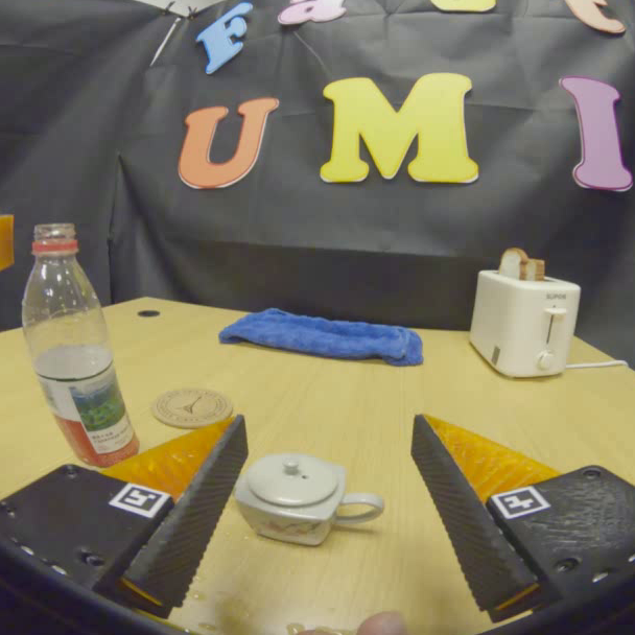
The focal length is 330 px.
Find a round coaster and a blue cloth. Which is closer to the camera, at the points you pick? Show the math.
Round coaster: pixel (186, 407), depth ≈ 32.5 cm
Blue cloth: pixel (338, 339), depth ≈ 57.8 cm
Depths: 32.5 < 57.8
Closer: round coaster
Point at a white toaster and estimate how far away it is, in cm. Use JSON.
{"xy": [524, 313], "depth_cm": 42.3}
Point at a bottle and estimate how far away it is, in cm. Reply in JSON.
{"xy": [65, 331], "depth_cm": 16.0}
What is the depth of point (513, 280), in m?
0.467
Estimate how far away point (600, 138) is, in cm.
47.8
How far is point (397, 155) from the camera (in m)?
0.698
